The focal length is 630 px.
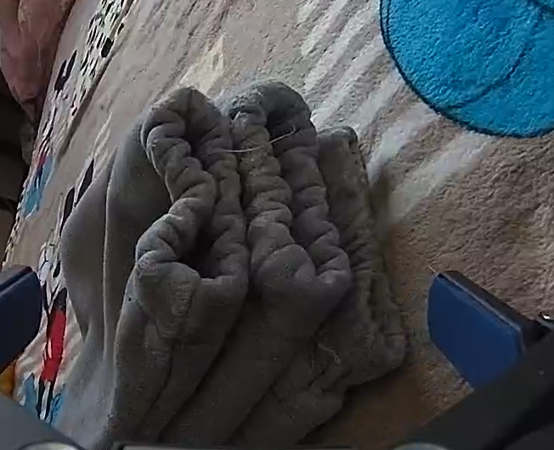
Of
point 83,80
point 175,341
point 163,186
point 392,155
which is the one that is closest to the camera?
point 175,341

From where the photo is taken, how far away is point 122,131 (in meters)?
0.538

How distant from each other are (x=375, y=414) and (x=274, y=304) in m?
0.047

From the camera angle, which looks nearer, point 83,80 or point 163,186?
point 163,186

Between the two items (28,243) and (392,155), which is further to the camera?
(28,243)

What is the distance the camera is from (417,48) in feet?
0.668

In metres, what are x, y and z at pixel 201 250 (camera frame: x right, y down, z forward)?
(-0.020, 0.007, 0.167)

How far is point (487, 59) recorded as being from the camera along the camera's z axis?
0.173 m

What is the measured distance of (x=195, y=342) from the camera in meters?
0.159

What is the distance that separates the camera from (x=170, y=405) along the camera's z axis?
0.164m

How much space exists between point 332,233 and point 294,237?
12 mm

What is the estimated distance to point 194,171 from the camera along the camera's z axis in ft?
0.563

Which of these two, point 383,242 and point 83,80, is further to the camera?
point 83,80

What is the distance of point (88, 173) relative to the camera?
62.7cm

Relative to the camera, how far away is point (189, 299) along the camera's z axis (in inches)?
6.07

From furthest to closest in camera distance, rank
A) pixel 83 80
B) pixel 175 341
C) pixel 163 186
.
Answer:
pixel 83 80, pixel 163 186, pixel 175 341

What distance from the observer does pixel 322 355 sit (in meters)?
0.175

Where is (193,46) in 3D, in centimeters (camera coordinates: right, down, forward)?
(-5.8, -12.4, 43.0)

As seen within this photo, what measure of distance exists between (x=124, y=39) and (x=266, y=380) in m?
0.592

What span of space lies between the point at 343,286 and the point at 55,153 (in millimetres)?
823

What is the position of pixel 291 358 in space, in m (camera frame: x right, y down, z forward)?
(0.004, 0.037, 0.172)

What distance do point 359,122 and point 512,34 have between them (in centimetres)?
7.2

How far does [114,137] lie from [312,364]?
428 mm
